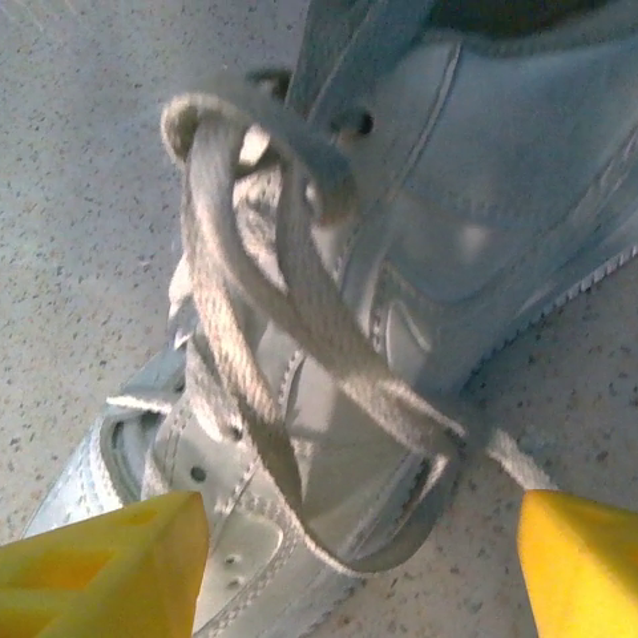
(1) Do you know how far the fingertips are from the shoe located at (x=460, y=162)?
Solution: The gap between the jaw tips and the shoe located at (x=460, y=162) is about 6.6 centimetres.
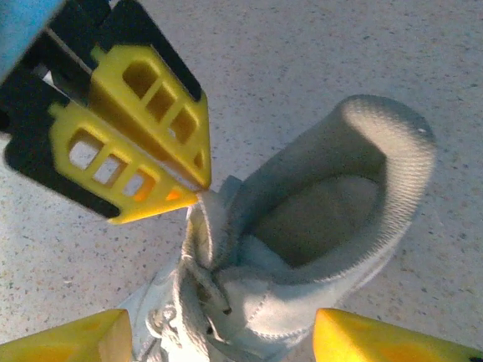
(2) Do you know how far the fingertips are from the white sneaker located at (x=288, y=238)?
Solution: The gap between the jaw tips and the white sneaker located at (x=288, y=238) is about 14.0 centimetres.
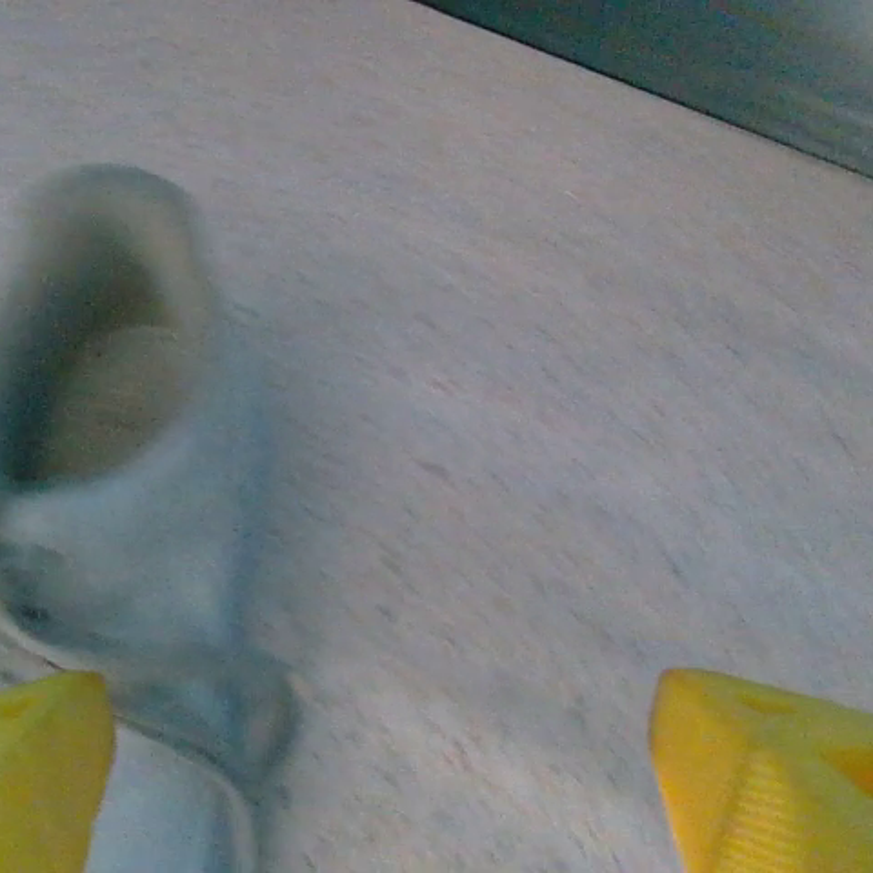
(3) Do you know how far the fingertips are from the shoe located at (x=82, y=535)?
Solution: The gap between the jaw tips and the shoe located at (x=82, y=535) is about 9.8 centimetres.
